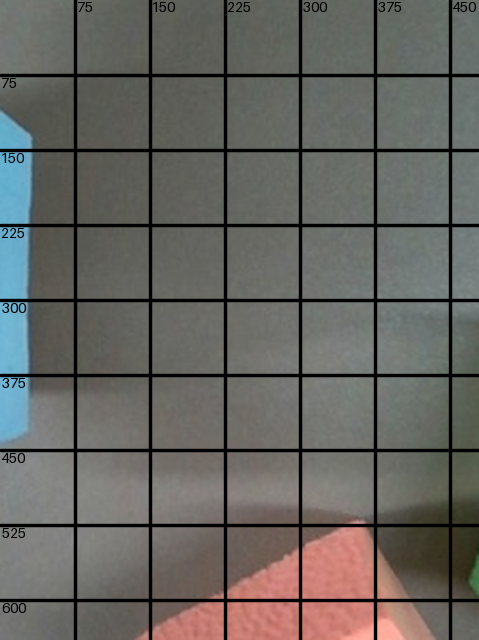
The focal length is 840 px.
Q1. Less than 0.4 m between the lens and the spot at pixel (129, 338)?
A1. yes

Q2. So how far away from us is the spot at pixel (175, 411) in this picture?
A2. about 0.194 m

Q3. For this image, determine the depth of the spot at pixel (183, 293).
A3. about 0.193 m

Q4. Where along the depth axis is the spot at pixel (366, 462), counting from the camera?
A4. about 0.193 m

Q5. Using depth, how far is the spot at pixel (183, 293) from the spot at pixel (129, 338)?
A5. about 0.016 m

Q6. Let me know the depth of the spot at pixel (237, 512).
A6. about 0.195 m

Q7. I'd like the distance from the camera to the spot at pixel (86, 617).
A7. about 0.197 m

